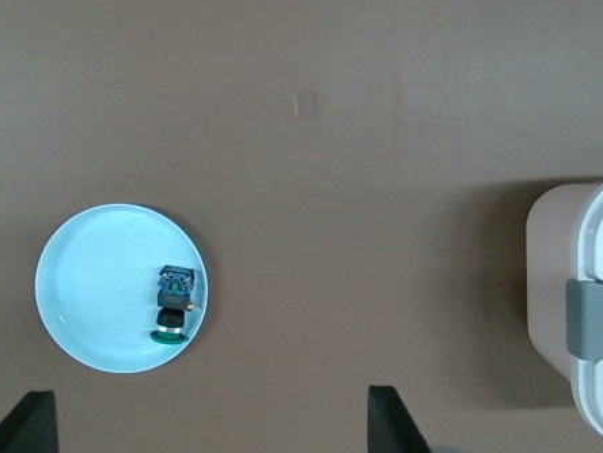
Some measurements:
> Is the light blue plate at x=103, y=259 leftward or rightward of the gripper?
left
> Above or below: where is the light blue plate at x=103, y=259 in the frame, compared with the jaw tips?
above
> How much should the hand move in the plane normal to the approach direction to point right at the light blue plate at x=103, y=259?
left 0.148 metres / down 0.040 metres
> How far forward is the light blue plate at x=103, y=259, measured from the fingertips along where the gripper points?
~0.406 metres
